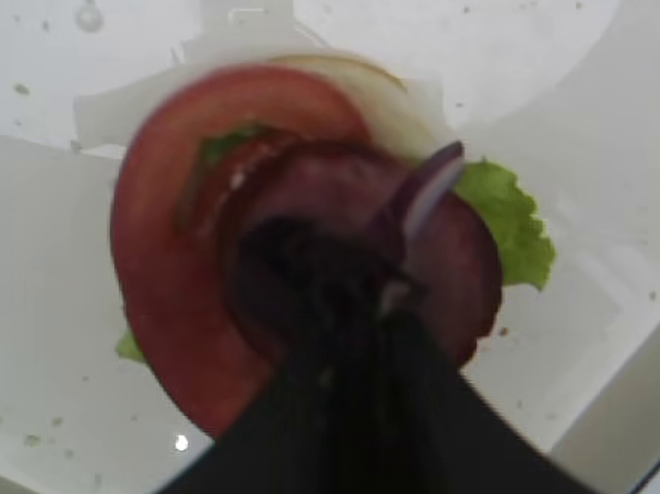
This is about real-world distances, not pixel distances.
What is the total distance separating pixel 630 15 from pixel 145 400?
16.1 cm

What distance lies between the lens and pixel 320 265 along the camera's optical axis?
13.2 cm

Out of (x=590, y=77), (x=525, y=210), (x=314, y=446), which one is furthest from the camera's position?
(x=590, y=77)

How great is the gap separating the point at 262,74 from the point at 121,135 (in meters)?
0.045

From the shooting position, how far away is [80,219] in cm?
18.3

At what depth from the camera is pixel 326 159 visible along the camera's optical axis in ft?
0.488

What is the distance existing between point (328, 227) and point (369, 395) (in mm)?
43

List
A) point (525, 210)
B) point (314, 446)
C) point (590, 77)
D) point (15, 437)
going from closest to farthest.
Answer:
point (314, 446), point (525, 210), point (590, 77), point (15, 437)

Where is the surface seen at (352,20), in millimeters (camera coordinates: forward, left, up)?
(172, -5, 54)

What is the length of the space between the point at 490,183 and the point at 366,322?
0.060 meters

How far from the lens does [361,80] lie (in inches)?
6.49

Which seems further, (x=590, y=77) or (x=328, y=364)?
(x=590, y=77)

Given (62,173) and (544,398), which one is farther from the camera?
(544,398)

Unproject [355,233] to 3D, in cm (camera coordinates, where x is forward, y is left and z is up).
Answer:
(14.0, -0.5, 0.3)

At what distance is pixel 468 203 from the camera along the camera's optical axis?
0.509 feet

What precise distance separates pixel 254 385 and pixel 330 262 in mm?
53

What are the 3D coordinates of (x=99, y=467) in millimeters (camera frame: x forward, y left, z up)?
(210, 63, -60)

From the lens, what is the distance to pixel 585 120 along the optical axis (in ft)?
0.614

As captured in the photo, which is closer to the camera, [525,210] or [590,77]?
[525,210]

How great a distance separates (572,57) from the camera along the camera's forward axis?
0.181m

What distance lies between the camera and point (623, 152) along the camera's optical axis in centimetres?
19.2

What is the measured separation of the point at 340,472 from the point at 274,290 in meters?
0.042

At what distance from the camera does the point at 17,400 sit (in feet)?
0.656
